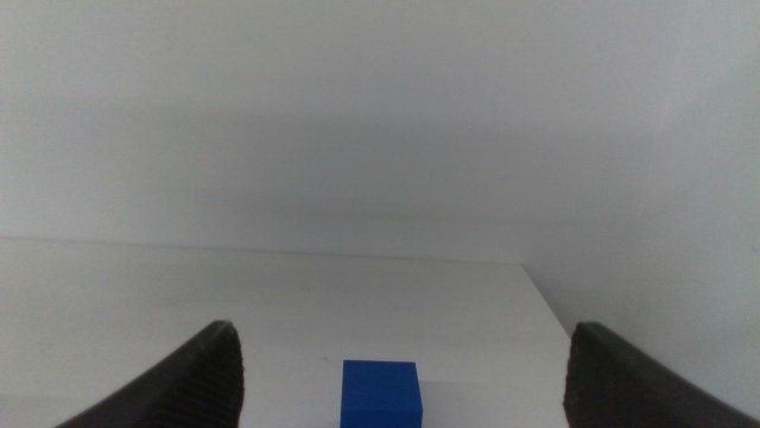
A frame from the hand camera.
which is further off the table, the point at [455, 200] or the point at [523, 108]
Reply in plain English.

It's the point at [523, 108].

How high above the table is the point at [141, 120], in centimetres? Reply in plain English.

It's 15 cm up.

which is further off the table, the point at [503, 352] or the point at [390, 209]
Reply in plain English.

It's the point at [390, 209].

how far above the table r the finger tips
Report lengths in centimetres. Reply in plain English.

I'd estimate 19 cm.

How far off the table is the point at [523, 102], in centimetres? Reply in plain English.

Its height is 20 cm.

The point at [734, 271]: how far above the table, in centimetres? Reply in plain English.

Its height is 8 cm.

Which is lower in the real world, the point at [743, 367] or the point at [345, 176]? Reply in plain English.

The point at [743, 367] is lower.

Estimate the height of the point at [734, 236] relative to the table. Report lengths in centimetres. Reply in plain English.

Its height is 11 cm.

